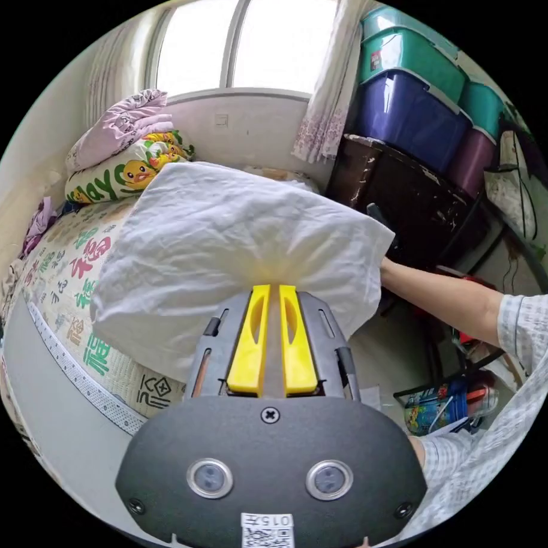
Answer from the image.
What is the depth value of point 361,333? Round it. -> 0.89 metres.
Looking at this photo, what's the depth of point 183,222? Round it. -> 0.19 metres.
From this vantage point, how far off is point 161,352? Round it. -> 0.18 metres.
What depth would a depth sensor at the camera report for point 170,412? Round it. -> 0.04 metres.
